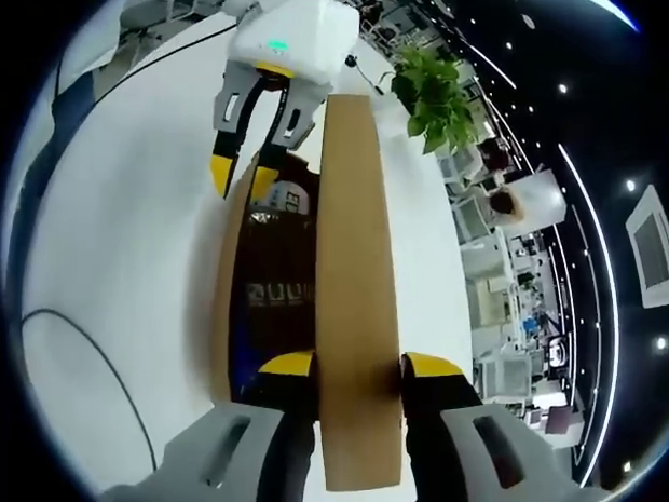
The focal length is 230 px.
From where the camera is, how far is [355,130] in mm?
143

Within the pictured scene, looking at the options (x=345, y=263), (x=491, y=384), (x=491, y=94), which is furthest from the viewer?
(x=491, y=94)

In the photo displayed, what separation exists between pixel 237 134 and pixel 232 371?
0.189 m

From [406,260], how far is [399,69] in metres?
0.546

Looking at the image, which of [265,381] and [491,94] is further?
[491,94]

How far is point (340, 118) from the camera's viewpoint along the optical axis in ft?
0.488

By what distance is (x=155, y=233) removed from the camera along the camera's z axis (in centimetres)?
20.2

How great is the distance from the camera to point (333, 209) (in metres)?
0.118

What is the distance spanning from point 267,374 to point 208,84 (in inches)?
17.81

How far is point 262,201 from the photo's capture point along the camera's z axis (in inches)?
9.51

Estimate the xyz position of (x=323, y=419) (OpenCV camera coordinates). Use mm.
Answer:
(-6, 73, 79)

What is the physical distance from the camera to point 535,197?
3.203 meters

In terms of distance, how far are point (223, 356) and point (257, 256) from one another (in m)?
0.102

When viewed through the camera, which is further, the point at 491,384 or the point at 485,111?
the point at 485,111

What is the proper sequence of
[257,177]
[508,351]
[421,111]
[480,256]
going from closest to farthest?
1. [257,177]
2. [421,111]
3. [508,351]
4. [480,256]

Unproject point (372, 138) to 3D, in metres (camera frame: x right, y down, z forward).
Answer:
(0.025, -0.075, 0.138)

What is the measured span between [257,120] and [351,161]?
0.312 m

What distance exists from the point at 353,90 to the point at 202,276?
0.714 m

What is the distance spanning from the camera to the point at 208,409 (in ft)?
0.592

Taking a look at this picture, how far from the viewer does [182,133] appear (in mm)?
243

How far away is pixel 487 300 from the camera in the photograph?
11.123 feet

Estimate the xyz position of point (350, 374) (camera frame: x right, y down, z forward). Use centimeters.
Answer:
(0.6, 5.3, 8.7)

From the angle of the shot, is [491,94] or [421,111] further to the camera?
[491,94]
